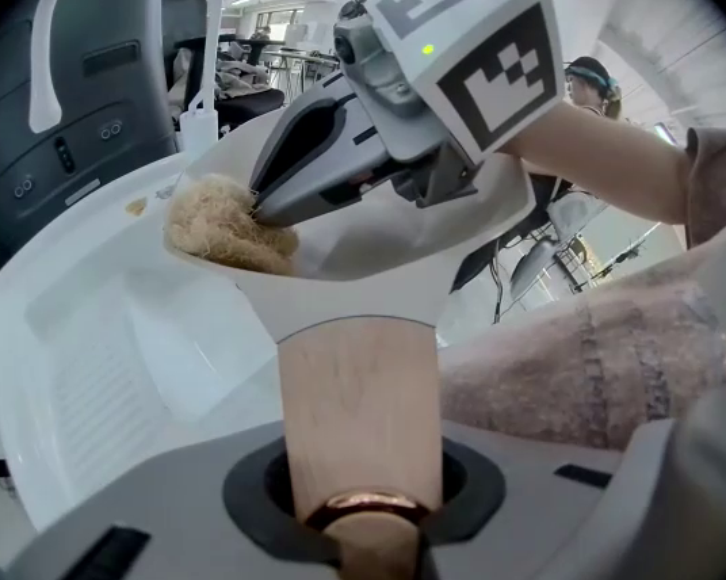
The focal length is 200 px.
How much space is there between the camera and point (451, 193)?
4.42 inches

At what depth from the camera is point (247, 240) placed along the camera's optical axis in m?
0.109

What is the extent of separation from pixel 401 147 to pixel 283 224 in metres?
0.086

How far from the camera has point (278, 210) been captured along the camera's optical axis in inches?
4.65

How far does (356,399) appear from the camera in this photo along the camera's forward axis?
2.20 inches

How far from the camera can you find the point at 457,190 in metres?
0.110

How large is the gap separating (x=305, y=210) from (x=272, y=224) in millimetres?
25

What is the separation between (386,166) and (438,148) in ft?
0.105

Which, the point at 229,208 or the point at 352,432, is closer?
the point at 352,432

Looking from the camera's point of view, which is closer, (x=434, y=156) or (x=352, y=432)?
(x=352, y=432)

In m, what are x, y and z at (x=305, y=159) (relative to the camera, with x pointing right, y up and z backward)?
(-0.033, 0.077, -0.109)

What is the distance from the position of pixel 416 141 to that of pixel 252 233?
101 millimetres

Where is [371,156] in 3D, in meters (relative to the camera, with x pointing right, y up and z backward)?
(0.004, 0.065, -0.091)

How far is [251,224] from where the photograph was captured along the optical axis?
11.5 cm

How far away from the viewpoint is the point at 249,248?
110 millimetres

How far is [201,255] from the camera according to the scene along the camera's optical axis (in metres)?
0.091

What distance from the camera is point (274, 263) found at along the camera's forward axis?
0.420ft

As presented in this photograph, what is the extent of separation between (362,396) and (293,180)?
119 mm

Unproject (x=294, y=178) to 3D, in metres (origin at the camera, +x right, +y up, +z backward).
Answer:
(-0.040, 0.067, -0.111)
